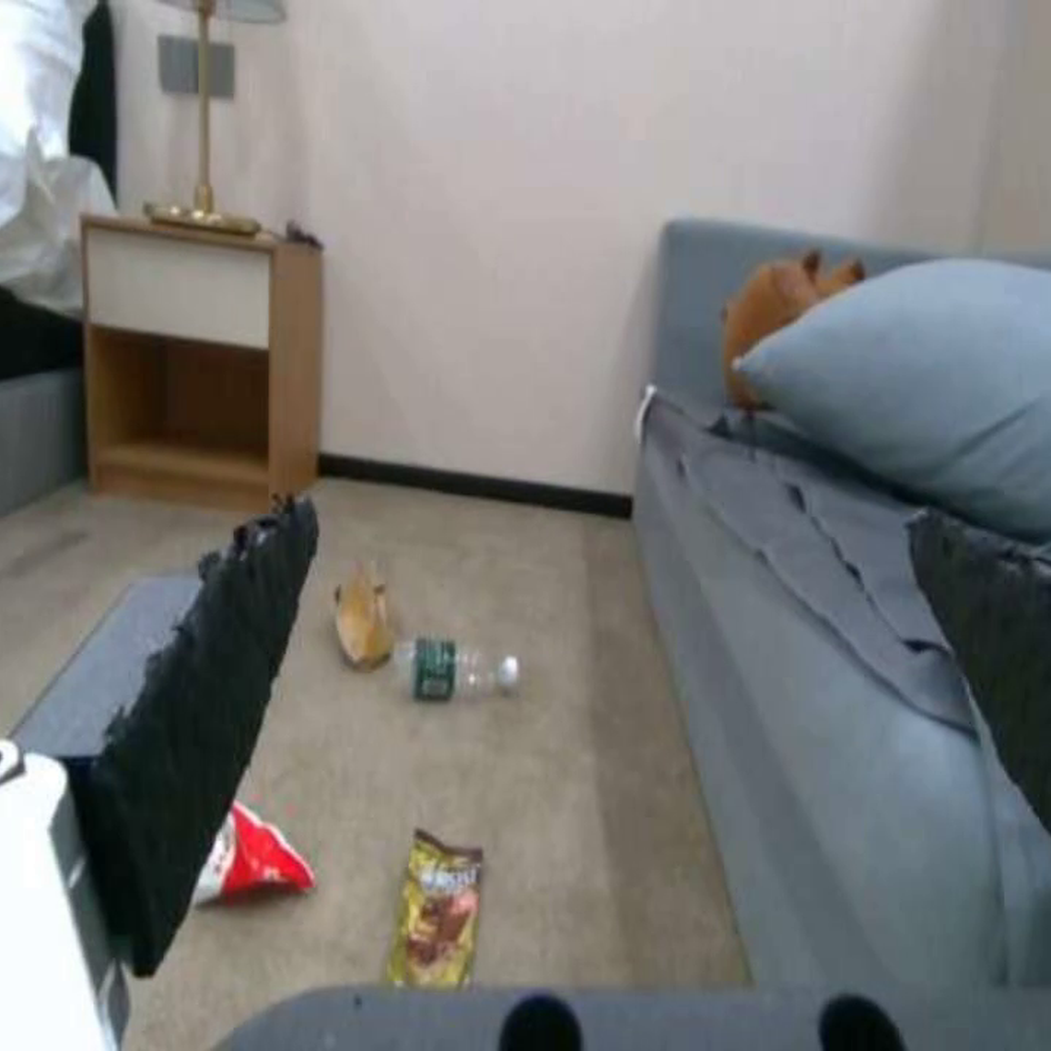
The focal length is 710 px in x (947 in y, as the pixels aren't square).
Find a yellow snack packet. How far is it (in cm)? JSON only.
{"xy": [434, 943], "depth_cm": 64.9}
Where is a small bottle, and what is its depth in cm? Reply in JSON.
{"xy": [440, 669], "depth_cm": 100.0}
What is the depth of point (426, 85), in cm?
170.1
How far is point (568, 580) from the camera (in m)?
1.473
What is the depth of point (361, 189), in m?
1.745
